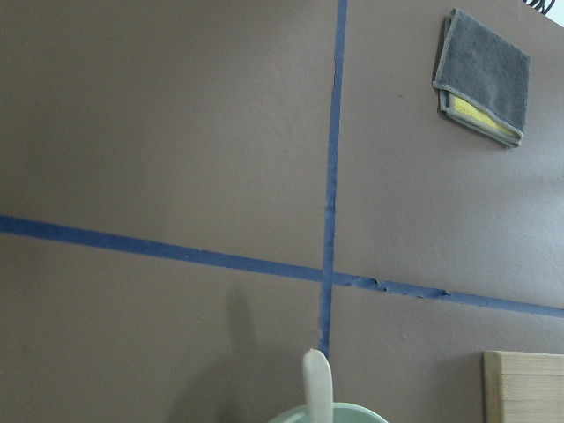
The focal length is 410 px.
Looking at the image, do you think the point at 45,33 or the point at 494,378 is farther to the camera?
the point at 494,378

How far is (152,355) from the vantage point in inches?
10.36

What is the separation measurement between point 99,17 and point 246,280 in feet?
0.702

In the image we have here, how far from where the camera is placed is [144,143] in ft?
0.938

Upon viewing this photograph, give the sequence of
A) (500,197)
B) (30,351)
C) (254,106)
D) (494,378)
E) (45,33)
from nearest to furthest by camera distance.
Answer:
(30,351) < (45,33) < (254,106) < (494,378) < (500,197)

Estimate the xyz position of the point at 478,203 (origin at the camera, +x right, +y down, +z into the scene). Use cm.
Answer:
(20.3, -1.1, 42.6)

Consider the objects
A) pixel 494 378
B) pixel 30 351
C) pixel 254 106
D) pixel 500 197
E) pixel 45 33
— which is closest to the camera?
pixel 30 351

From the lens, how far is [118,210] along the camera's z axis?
0.886ft

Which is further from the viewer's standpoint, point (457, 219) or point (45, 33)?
point (457, 219)

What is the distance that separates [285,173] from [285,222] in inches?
1.60

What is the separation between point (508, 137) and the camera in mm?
457

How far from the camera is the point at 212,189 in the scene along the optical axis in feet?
0.989

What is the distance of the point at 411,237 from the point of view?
14.86 inches

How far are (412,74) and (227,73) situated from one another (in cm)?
20.2

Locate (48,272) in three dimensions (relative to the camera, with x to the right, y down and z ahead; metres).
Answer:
(-0.141, 0.035, 0.247)

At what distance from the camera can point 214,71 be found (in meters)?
0.319

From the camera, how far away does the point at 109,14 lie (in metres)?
0.291

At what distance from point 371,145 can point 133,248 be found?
0.225 metres

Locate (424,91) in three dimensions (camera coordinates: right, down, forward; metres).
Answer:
(0.146, -0.126, 0.421)

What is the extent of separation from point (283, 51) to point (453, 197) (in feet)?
0.718

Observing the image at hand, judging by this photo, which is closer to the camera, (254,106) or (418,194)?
(254,106)

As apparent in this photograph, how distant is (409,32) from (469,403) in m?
0.367

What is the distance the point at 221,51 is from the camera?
32.5 centimetres
